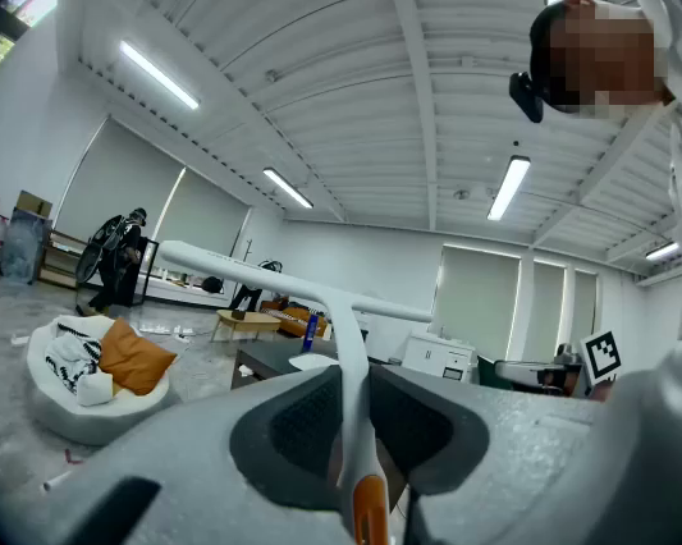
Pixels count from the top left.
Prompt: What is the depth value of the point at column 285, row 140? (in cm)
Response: 236.9 cm

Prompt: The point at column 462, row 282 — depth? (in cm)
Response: 325.1 cm

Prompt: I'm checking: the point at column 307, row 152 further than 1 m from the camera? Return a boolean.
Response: True

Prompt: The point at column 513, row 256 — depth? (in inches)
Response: 114.7 in

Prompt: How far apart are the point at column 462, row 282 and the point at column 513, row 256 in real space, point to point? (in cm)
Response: 118.0 cm

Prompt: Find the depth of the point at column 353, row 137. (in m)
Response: 2.055 m

